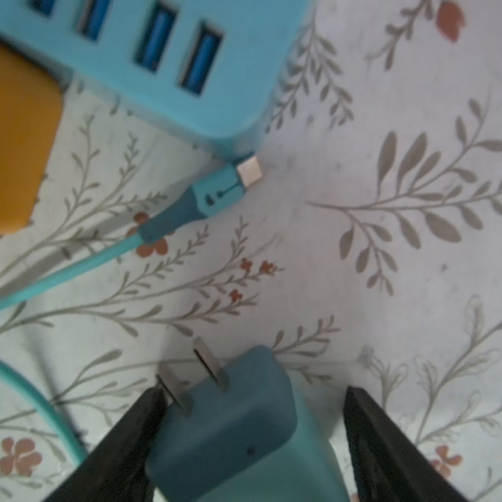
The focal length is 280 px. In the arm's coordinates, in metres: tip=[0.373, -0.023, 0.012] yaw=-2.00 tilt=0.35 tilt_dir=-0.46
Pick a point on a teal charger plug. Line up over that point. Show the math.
Teal charger plug: pixel (240, 438)
Spot straight below the gripper: (257, 405)
Offset right in the picture ≈ -0.006 m
Offset up in the picture ≈ 0.007 m, ignoring height (the point only appears below the landing spot because of the viewpoint)
Picture right, in the arm's axes = (cos(yaw), sin(yaw)) = (cos(-2.00), sin(-2.00)) = (-0.416, -0.909)
Picture up, in the arm's axes = (-sin(yaw), cos(yaw)) = (0.909, -0.416)
Move = offset right × picture right + offset up × picture up = -0.006 × (-0.416, -0.909) + 0.007 × (0.909, -0.416) = (0.009, 0.003) m
Target = tip + move = (0.373, -0.023) + (0.009, 0.003) = (0.382, -0.020) m
Distance to move = √(0.009² + 0.003²) = 0.009 m
Lined up to begin with (within 0.02 m)? 0.009 < 0.02, so yes
